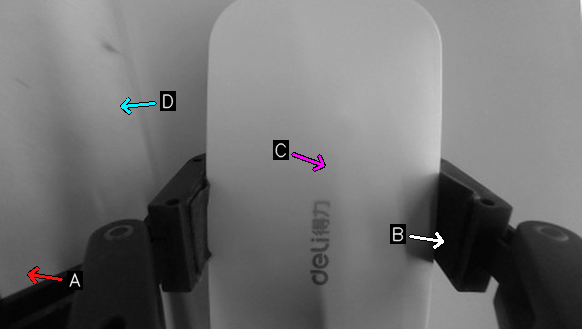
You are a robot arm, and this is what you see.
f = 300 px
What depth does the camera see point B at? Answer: ~8.3 cm
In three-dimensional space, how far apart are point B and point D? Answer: ~11.2 cm
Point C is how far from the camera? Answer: ~8.0 cm
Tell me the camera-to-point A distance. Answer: ~7.5 cm
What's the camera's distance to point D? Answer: ~10.5 cm
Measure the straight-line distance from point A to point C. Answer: ~8.0 cm
